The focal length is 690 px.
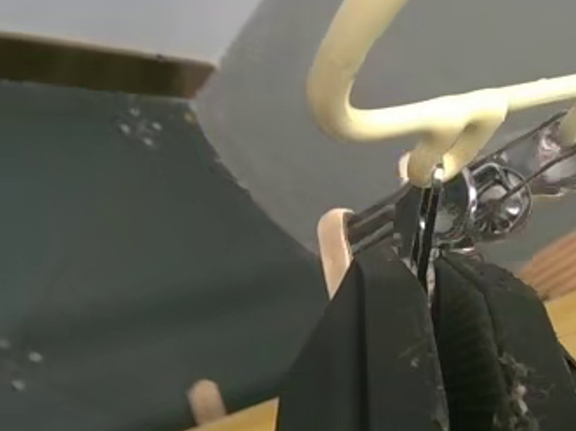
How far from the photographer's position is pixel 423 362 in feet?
0.225

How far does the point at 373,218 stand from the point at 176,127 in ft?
3.560

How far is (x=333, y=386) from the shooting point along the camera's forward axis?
6.7cm

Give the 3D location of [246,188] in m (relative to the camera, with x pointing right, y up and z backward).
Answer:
(-0.068, 0.045, -1.176)

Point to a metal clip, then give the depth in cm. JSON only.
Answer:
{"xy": [428, 209], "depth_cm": 9.9}

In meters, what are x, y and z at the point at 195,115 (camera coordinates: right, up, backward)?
(-0.154, 0.170, -1.202)

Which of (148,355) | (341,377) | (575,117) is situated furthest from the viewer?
(148,355)

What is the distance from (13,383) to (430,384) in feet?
2.816

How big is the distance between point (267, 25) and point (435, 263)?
973 mm

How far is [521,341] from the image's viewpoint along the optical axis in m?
0.071

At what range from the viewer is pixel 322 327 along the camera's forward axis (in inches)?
3.01

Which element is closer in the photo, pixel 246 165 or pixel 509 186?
pixel 509 186

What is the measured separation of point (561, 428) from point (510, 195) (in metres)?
0.056

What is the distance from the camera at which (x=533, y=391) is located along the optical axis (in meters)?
0.065

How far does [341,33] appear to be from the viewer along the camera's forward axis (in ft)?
0.270

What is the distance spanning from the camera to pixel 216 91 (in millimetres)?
1151

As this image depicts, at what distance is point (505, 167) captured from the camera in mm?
112

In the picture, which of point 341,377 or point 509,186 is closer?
point 341,377
